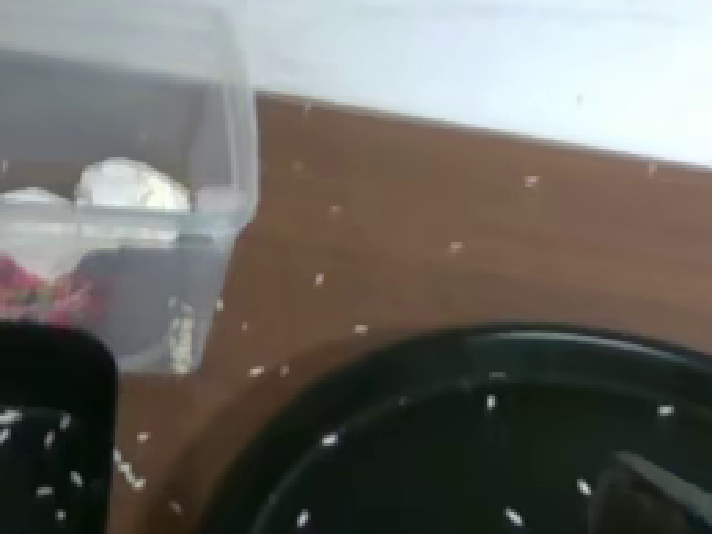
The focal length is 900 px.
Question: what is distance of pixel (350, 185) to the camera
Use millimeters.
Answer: Roughly 537 millimeters.

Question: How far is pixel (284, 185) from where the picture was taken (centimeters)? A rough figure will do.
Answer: Looks like 52 centimeters.

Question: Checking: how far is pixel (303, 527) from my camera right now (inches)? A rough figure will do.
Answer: 14 inches.

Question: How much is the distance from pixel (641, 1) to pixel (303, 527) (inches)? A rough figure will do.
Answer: Roughly 15 inches in a straight line.

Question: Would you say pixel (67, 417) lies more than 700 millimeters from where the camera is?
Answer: no

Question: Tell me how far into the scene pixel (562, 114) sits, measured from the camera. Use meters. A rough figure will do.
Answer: Roughly 0.62 meters.

